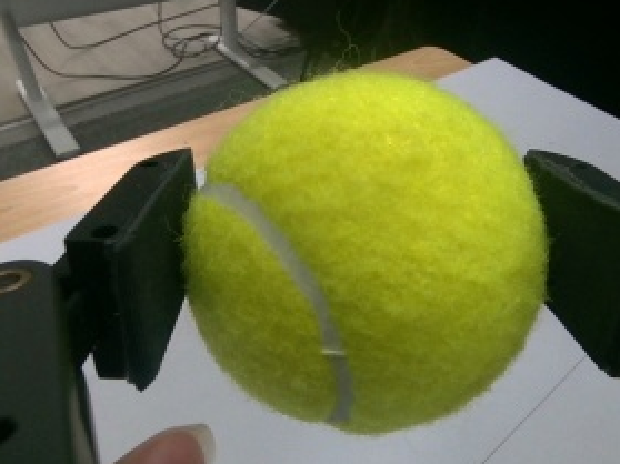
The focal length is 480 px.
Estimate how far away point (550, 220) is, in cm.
9.9
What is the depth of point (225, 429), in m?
0.252
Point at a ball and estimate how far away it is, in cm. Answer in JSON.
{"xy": [367, 254], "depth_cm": 7.5}
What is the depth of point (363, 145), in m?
0.079
